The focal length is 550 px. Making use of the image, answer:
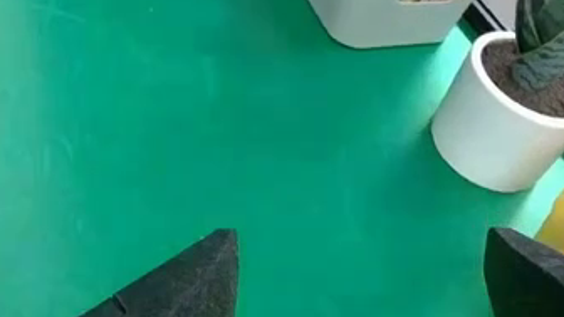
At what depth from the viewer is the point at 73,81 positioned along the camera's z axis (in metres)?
0.380

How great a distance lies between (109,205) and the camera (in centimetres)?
32.2

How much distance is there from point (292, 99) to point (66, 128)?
0.154 meters

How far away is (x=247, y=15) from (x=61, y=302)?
27.6cm

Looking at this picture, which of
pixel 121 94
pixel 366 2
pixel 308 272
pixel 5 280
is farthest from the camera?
pixel 366 2

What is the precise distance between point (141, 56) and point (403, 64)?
0.689 ft

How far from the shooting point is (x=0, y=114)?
35.1 centimetres

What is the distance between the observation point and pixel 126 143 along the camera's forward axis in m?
0.353

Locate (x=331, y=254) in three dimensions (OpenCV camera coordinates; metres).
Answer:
(0.030, 0.057, 0.327)

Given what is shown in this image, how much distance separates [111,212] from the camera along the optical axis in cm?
32.0

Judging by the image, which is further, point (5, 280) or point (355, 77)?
point (355, 77)

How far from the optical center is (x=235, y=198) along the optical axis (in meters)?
0.341

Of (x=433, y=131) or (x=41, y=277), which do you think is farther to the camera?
(x=433, y=131)

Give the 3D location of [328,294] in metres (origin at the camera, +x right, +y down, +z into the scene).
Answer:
(0.027, 0.077, 0.309)

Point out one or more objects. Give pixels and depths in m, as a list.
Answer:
- white bin (368, 9): 0.427 m

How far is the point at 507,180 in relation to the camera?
37.6cm

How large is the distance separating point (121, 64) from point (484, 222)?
0.899 ft

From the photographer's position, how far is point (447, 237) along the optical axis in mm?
351
